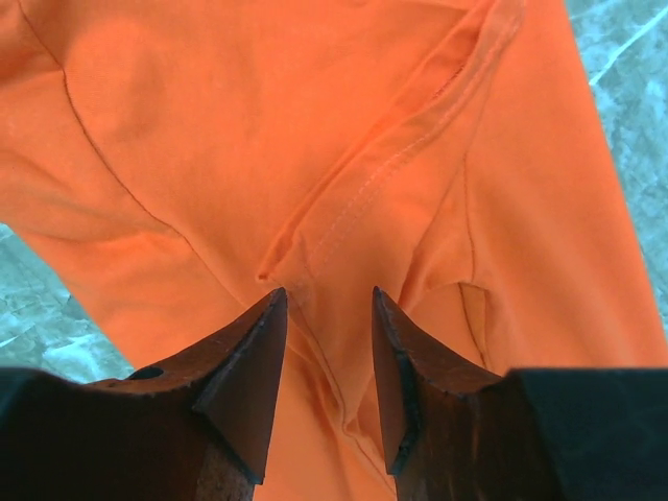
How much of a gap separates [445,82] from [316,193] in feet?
0.226

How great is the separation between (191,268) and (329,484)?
13.2 centimetres

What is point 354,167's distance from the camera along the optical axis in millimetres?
167

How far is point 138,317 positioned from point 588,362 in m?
0.233

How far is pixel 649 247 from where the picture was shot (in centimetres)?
21.9

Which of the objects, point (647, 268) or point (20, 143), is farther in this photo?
point (647, 268)

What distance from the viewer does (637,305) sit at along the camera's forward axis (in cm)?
22.7

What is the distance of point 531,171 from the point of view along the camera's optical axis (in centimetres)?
19.2

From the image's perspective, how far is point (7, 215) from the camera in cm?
14.3

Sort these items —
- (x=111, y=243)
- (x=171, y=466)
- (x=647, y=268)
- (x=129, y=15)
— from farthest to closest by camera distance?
(x=647, y=268) > (x=111, y=243) > (x=129, y=15) > (x=171, y=466)

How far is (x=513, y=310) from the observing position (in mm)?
204

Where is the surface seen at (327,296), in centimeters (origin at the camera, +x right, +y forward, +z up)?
(-0.6, 17.2, -2.0)

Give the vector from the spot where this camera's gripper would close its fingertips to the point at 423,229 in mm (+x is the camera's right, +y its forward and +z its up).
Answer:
(40, 28, 27)

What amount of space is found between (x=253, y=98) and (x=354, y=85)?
4.1cm

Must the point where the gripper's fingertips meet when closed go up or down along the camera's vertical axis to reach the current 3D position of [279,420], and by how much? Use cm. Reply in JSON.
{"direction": "down", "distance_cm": 6.0}

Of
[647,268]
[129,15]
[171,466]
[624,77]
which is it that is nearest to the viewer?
[171,466]

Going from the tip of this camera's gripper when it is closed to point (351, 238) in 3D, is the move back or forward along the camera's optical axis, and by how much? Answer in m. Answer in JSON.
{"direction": "forward", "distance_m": 0.022}

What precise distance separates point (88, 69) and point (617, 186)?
23.6 cm

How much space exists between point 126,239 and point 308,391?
0.101m

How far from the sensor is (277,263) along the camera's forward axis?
0.549 feet

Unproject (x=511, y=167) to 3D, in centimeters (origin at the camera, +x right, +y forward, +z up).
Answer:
(7.9, 18.9, 3.7)

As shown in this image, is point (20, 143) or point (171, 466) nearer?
point (171, 466)

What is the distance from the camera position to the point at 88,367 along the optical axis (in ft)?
0.588

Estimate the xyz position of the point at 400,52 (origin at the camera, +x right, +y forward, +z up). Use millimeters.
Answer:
(23, 162, 78)

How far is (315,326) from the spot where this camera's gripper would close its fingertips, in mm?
27

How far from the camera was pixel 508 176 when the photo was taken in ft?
0.621

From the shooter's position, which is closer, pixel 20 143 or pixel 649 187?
pixel 20 143
